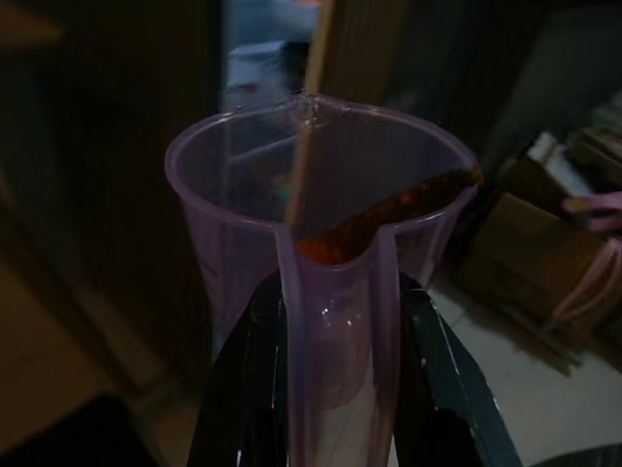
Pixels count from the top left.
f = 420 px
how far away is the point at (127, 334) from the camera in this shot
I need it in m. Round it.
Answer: 0.88 meters, roughly.
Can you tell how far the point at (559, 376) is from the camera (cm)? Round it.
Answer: About 102 centimeters from the camera.
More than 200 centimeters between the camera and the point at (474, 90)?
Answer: nope
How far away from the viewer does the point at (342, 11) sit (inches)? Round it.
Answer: I'd estimate 15 inches.
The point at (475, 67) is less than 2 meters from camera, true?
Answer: yep
